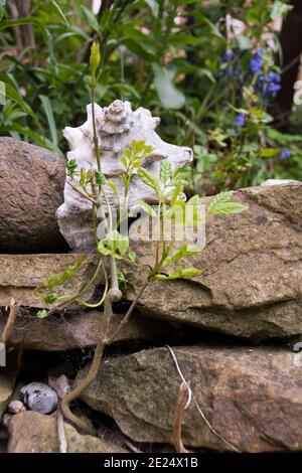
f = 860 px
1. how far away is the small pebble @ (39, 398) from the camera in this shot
~42.5 inches
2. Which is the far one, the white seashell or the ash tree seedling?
The white seashell
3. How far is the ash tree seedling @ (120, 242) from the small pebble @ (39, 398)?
~10.0 inches
